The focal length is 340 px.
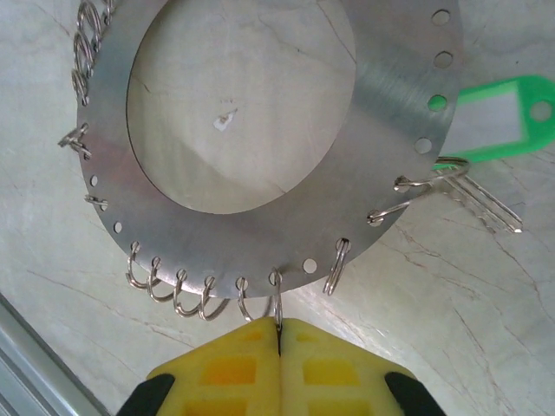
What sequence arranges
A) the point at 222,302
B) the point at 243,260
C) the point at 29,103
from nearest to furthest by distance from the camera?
the point at 243,260 → the point at 222,302 → the point at 29,103

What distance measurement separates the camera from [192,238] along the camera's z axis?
0.13 meters

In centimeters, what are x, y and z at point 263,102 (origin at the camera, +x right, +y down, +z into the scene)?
(-0.4, -3.9, 12.6)

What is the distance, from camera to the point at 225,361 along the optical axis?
7.1 cm

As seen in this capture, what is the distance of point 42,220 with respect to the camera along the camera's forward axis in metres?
0.17

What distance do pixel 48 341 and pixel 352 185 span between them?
188 mm

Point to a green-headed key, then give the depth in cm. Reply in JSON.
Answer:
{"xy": [503, 117], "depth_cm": 10.1}

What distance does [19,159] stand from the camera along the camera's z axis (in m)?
0.17

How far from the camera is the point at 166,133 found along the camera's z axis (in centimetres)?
14.2

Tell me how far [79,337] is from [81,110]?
11.7 centimetres

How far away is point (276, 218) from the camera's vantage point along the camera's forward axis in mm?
119

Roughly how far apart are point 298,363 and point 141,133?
0.12 m

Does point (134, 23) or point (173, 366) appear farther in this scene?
point (134, 23)

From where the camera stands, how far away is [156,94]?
14.1 cm

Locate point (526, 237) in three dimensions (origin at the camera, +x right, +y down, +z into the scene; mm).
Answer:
(78, 9, 103)

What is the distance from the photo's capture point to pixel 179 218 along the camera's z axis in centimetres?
13.5

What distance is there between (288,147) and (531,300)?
3.66 inches

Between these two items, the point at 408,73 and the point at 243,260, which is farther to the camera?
the point at 243,260
